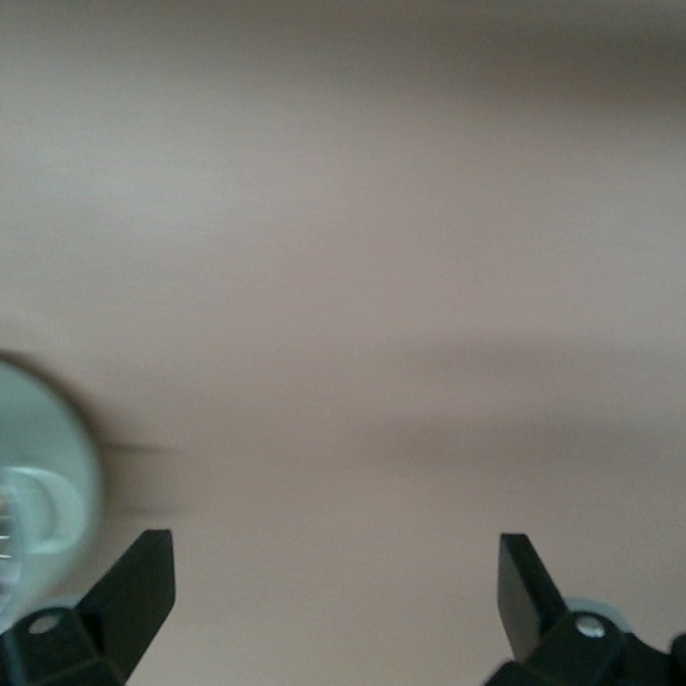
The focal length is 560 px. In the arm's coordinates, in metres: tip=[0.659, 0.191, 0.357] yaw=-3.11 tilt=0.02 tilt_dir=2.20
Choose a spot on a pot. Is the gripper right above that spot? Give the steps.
Pot: at (39, 458)
Where the gripper would land: (359, 359)
Gap right in the image ≈ -0.265 m
Gap up in the image ≈ -0.070 m
Image right, in the arm's axes = (cos(yaw), sin(yaw)) = (cos(-3.11), sin(-3.11)) = (-1.000, -0.032)
Image up, in the arm's axes = (-sin(yaw), cos(yaw)) = (0.032, -1.000)
Move = gap right * image right + gap up * image up = -0.265 * (-1.000, -0.032) + (-0.070) * (0.032, -1.000) = (0.263, 0.078) m
New position = tip + move = (0.659, 0.191) + (0.263, 0.078) = (0.922, 0.269) m
Length of the move = sqrt(0.263^2 + 0.078^2) = 0.274 m
Lined up (within 0.02 m)? 0.274 >= 0.02, so no
